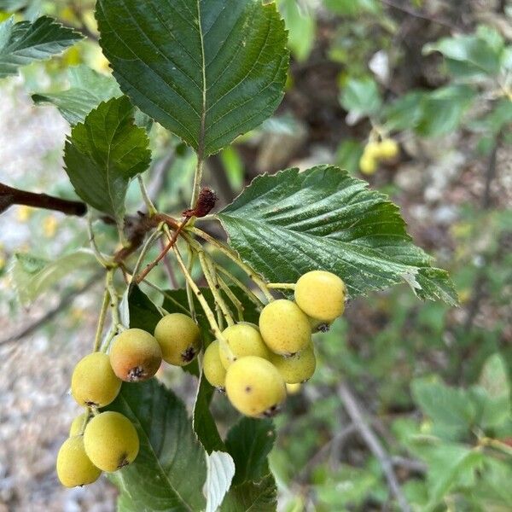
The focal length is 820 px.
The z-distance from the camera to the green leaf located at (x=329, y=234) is 189 millimetres.
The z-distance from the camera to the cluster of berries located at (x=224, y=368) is 171 millimetres.
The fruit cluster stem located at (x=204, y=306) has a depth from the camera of 172 millimetres.
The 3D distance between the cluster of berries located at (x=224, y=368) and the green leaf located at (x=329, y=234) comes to 41 millimetres.
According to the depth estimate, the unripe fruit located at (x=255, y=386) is 156 millimetres from the camera.
